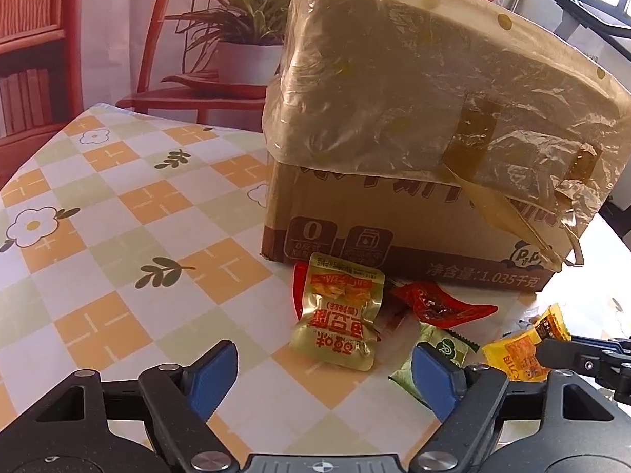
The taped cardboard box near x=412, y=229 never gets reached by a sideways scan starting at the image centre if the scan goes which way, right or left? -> Left
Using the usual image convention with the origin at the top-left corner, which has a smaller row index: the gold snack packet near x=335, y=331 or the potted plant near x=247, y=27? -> The potted plant
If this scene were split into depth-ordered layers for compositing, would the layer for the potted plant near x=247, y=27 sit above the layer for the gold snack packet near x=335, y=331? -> No
